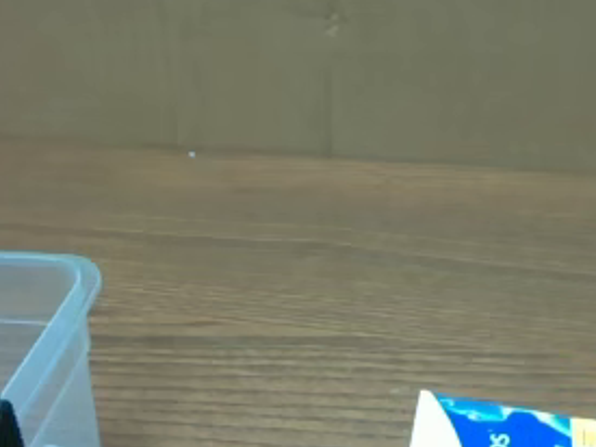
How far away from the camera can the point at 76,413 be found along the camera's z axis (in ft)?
1.01

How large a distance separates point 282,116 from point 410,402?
1.108 ft

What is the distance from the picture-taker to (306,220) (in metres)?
0.54

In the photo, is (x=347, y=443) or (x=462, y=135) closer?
(x=347, y=443)

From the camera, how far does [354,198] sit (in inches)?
22.51

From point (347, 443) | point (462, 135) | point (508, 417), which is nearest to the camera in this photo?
point (508, 417)

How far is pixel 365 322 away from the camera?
427 millimetres

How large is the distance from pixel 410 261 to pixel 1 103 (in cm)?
44.1

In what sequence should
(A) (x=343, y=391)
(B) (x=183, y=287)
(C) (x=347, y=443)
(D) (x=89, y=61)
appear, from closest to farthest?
(C) (x=347, y=443), (A) (x=343, y=391), (B) (x=183, y=287), (D) (x=89, y=61)

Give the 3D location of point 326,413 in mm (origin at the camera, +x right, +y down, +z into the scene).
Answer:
(15, 95, 361)

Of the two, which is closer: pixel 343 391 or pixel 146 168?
pixel 343 391

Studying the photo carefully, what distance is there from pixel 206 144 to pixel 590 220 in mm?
347

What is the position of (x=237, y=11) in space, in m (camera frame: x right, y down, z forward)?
(-0.051, -0.181, 0.598)

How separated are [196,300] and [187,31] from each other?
27.4 centimetres

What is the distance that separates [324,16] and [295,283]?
0.24 meters

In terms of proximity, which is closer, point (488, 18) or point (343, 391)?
point (343, 391)

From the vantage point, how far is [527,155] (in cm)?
60.3

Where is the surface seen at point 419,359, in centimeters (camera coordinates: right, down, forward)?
(6.9, 7.5, 39.5)

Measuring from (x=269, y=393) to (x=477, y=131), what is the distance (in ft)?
1.09

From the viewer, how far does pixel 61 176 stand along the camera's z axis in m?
0.62

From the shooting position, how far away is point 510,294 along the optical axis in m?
0.45

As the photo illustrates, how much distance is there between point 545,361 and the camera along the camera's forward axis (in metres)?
0.39

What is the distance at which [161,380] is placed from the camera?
388 millimetres
